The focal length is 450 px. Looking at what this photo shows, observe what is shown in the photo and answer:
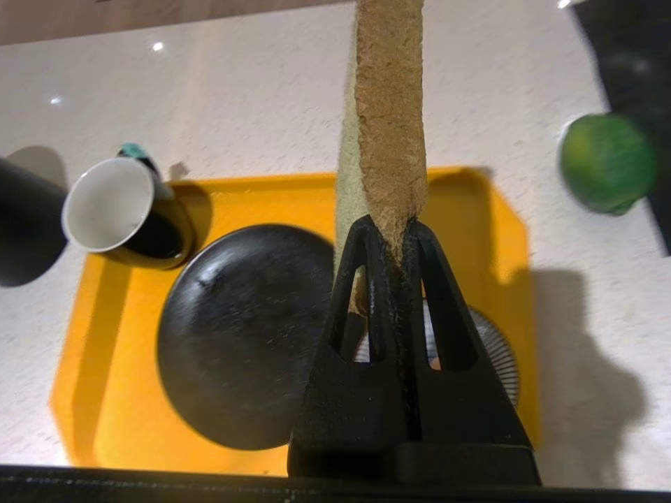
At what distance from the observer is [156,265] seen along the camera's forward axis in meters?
0.452

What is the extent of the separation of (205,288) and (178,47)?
0.347 metres

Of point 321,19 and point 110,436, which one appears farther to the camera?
point 321,19

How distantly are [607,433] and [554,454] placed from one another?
0.146 ft

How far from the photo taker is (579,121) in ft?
1.235

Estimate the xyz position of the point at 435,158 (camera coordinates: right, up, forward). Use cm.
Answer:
(10.1, 9.5, 45.5)

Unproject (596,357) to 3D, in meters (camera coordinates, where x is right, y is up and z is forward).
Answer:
(0.215, -0.087, 0.363)

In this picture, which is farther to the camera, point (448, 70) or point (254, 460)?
point (448, 70)

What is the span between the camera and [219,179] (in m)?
0.488

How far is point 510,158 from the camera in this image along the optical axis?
437 mm

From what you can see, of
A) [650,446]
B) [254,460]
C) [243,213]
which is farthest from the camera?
[243,213]

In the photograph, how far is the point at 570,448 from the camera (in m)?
0.345

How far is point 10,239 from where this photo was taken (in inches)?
18.71

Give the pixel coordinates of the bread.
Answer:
(388,105)

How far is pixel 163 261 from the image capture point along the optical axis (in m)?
0.447

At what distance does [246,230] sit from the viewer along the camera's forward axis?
17.76 inches

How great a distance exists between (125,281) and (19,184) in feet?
0.503

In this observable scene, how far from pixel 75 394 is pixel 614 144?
535 millimetres
